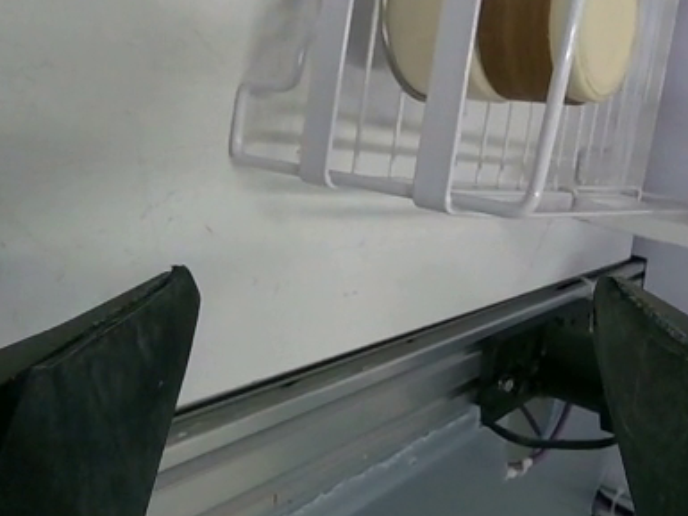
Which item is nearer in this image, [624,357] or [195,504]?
[624,357]

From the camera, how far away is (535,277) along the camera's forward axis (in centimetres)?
56.7

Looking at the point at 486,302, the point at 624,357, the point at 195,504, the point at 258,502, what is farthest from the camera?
the point at 486,302

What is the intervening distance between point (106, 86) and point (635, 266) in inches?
26.93

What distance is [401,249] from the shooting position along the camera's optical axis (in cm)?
41.0

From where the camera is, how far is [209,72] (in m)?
0.279

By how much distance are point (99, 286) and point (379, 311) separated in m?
0.181

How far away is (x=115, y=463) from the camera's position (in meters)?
0.119

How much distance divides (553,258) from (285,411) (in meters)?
0.318

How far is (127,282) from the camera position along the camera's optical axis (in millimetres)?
275

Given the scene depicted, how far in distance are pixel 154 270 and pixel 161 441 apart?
0.151 metres

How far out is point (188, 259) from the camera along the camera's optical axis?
0.965ft

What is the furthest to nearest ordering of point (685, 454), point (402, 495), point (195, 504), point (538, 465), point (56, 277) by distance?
1. point (538, 465)
2. point (402, 495)
3. point (195, 504)
4. point (56, 277)
5. point (685, 454)

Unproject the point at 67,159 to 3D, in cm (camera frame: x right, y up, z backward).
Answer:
(-9.3, 3.4, -24.5)

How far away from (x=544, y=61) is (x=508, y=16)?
0.073 ft

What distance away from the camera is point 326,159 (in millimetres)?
261

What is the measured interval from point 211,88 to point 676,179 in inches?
26.07

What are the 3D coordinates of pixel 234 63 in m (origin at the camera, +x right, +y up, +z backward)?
(-0.044, 0.080, -0.288)

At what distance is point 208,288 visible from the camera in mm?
306

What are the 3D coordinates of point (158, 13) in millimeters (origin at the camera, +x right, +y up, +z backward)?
(-67, 89, -256)

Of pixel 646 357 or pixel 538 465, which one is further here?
pixel 538 465

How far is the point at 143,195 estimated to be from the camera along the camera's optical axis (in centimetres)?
27.0

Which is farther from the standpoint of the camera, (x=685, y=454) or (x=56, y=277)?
(x=56, y=277)
